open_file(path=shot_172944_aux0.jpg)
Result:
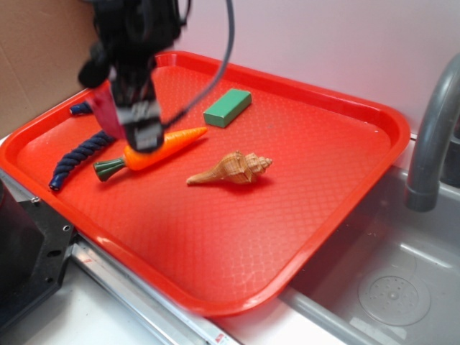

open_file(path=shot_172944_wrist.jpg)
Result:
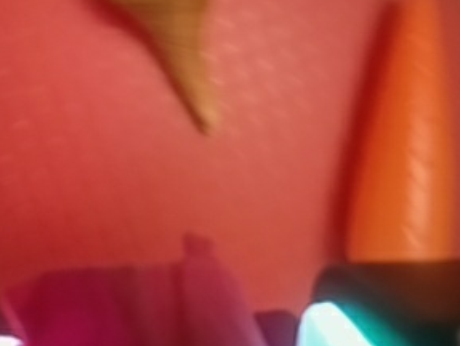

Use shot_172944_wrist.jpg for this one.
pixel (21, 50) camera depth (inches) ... 6.1
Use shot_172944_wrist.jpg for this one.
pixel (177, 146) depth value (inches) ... 6.7
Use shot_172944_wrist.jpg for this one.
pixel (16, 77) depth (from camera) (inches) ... 6.1
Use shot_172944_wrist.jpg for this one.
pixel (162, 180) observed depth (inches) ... 6.7
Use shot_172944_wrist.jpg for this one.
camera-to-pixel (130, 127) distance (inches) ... 6.6
